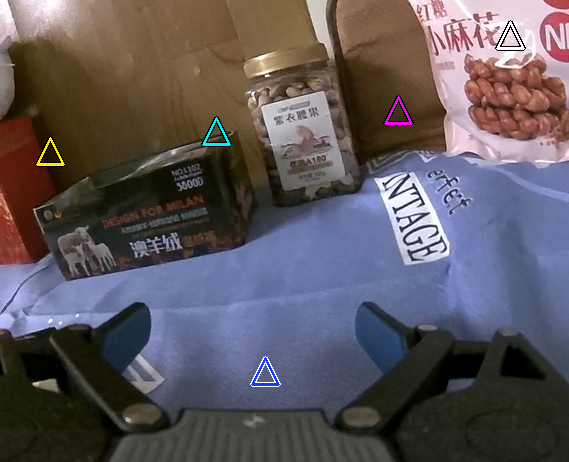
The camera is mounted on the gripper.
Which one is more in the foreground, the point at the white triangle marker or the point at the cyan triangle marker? The point at the white triangle marker is closer.
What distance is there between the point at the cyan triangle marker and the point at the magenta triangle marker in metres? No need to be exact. approx 0.23 m
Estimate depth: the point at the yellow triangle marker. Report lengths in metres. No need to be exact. The camera is 0.47 m from the point at the yellow triangle marker.
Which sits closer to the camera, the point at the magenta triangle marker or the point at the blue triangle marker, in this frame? The point at the blue triangle marker is nearer.
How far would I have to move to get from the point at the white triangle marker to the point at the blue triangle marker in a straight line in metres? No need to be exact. ~0.32 m
